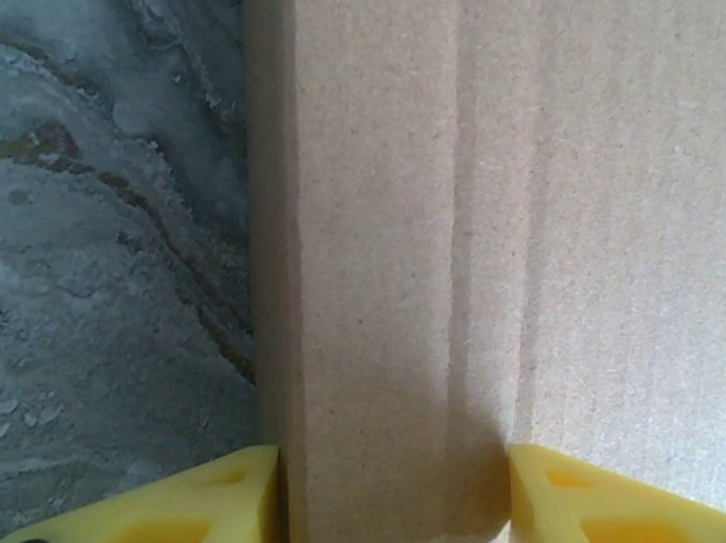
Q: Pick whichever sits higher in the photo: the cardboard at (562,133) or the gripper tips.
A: The cardboard at (562,133) is higher in the photo.
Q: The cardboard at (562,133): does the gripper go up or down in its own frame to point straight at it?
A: It's up in the gripper's frame.
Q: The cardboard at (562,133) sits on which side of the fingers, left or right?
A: Easy: right.
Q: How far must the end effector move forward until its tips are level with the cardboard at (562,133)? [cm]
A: About 1.9 cm along the axis.
